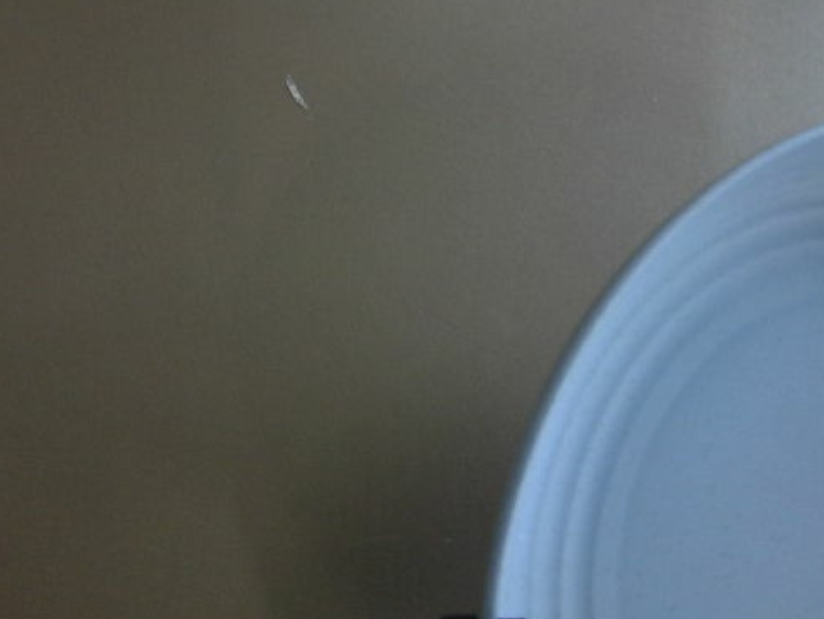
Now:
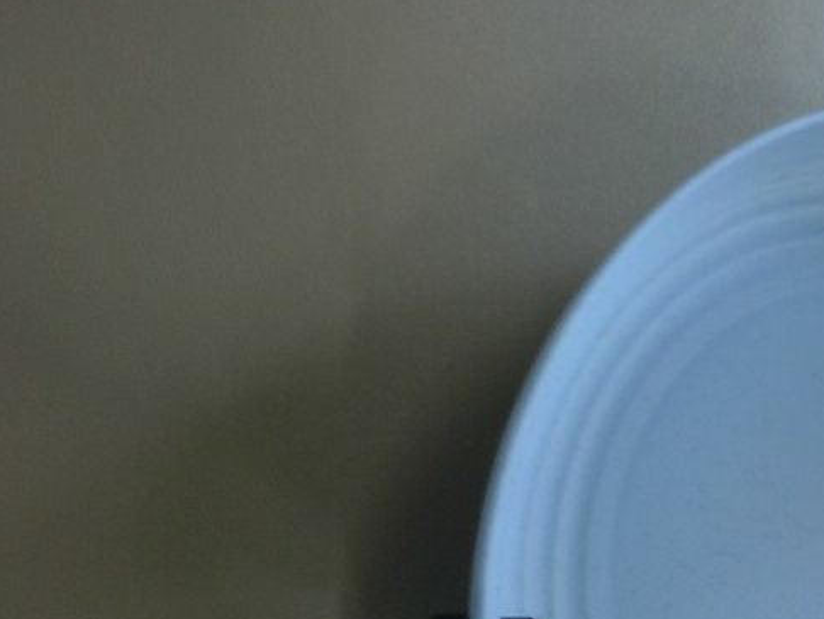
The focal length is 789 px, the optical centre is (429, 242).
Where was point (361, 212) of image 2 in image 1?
[363, 345]
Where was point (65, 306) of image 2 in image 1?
[110, 436]
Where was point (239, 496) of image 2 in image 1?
[259, 597]
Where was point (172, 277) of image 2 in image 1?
[201, 407]
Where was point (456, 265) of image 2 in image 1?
[443, 388]
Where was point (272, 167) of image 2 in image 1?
[287, 307]
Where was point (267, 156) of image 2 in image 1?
[283, 298]
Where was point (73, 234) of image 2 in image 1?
[117, 372]
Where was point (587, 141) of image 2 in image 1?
[554, 276]
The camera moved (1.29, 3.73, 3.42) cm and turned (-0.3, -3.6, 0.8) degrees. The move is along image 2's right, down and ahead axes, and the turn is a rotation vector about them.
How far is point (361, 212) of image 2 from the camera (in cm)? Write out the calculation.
Match in image 1: (363, 345)
Lens distortion: small
With the camera's turn undone = (363, 345) rotated by (0.3, 3.6, -0.8) degrees = (414, 341)
Shift in y = 341 - 212 = 129 px
Pixels from centre = 341 - 242 = 99 px
Depth = (focal length · move down - pixels from centre · move ahead) / shift = (789 · 3.73 - 99 · 3.42) / 129 = (2942.97 - 338.58) / 129 = 2604.39 / 129 = 20.2 cm
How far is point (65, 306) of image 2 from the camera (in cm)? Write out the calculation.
Match in image 1: (110, 436)
Lens distortion: small
With the camera's turn undone = (110, 436) rotated by (0.3, 3.6, -0.8) degrees = (169, 431)
Shift in y = 431 - 306 = 125 px
Pixels from centre = 431 - 242 = 189 px
Depth = (focal length · move down - pixels from centre · move ahead) / shift = (789 · 3.73 - 189 · 3.42) / 125 = (2942.97 - 646.38) / 125 = 2296.59 / 125 = 18.4 cm
